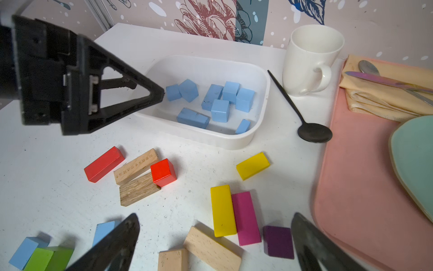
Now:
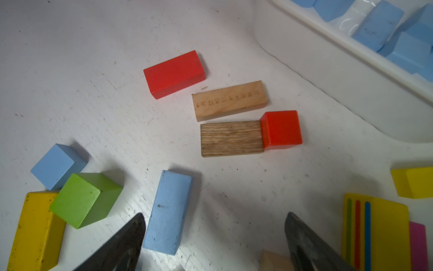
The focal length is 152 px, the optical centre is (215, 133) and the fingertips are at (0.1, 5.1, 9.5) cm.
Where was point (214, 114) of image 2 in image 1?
[128, 178]
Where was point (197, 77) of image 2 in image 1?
[118, 159]
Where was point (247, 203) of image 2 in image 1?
[155, 224]
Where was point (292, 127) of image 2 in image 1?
[164, 167]
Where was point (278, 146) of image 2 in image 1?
[161, 181]
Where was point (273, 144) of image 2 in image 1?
[155, 181]
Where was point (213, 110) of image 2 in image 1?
[126, 175]
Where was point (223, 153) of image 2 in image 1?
[133, 198]
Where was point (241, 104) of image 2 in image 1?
[142, 165]
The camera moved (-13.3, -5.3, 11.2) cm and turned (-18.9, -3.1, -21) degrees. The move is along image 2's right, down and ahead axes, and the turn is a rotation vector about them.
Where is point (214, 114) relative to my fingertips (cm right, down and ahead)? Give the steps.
In image 1: (128, 178)
Lens distortion: small
Without the rotation = (128, 178) rotated by (18.9, 3.1, 21) degrees = (138, 96)
Disparity in x = 138 - 214 = -76 px
Pixels from centre = 138 - 215 = -77 px
Depth = (focal length * move right - pixels from centre * move ahead) / disparity = (152 * (-13.3) - (-77) * 11.2) / (-76) = (-2021.6 - (-862.4)) / (-76) = -1159.2 / (-76) = 15.3 cm
Right of the camera: about 0.0 cm
Down from the camera: about -1.8 cm
Offset = (right, down, depth) - fingertips = (0.0, -1.8, 15.3) - (0.1, 5.1, 9.5) = (-0.1, -6.9, 5.8) cm
Between the fingers? no
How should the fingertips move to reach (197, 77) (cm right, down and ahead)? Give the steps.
In image 1: (118, 159)
Lens distortion: small
Without the rotation = (118, 159) rotated by (18.9, 3.1, 21) degrees = (132, 74)
Disparity in x = 132 - 197 = -65 px
Pixels from centre = 132 - 215 = -83 px
Depth = (focal length * move right - pixels from centre * move ahead) / disparity = (152 * (-13.3) - (-83) * 11.2) / (-65) = (-2021.6 - (-929.6)) / (-65) = -1092 / (-65) = 16.8 cm
Right of the camera: about -2.0 cm
Down from the camera: about -5.8 cm
Offset = (right, down, depth) - fingertips = (-2.0, -5.8, 16.8) - (0.1, 5.1, 9.5) = (-2.1, -10.9, 7.3) cm
Between the fingers? no
